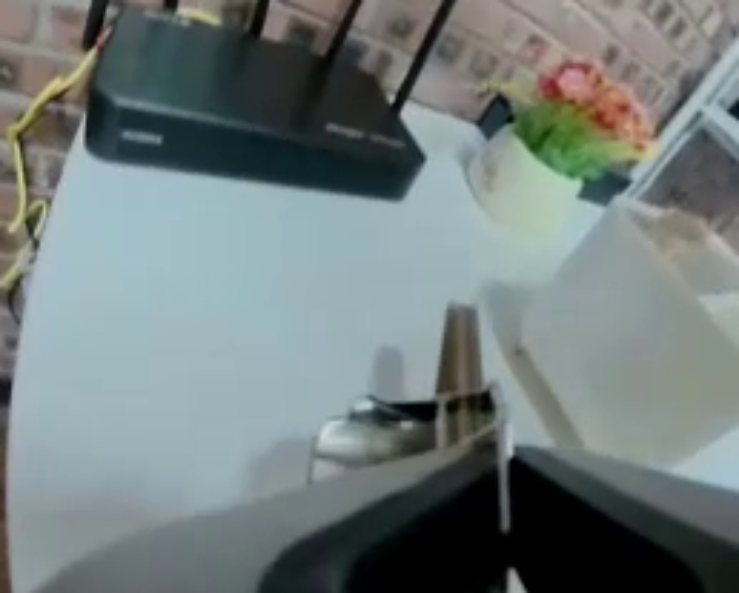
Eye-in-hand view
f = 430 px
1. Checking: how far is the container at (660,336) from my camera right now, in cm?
18.6 cm.
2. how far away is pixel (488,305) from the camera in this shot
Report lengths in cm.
31.4 cm.
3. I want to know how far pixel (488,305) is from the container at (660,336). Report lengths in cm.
14.1 cm.
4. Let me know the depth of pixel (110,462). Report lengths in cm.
15.8 cm.
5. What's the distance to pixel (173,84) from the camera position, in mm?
251 mm.
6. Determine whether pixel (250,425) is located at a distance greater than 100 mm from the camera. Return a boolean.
True
